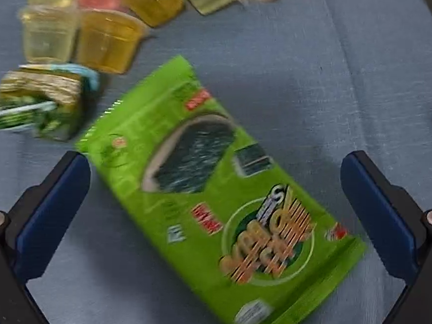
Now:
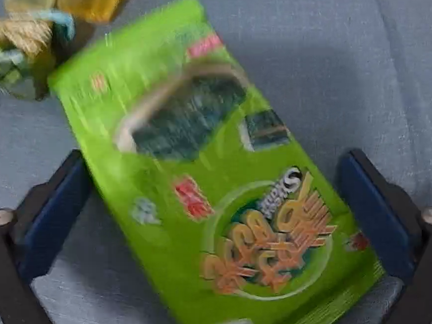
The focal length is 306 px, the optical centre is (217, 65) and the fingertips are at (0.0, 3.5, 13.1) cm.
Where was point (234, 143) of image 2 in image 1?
[231, 172]
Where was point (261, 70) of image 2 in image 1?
[249, 109]
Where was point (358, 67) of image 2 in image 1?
[328, 103]
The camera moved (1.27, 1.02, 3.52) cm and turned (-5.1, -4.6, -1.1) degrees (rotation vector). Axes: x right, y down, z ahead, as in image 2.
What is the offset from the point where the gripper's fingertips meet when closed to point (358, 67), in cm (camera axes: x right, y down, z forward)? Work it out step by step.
In image 1: (328, 103)
Lens distortion: too large to triangulate
Depth by eye ≈ 13.6 cm
Right of the camera ≈ 6.8 cm
Down from the camera ≈ 0.1 cm
From the fingertips = (right, down, depth) - fingertips = (6.8, 0.1, 13.6) - (0.0, 3.5, 13.1) = (6.8, -3.4, 0.5) cm
Between the fingers? no
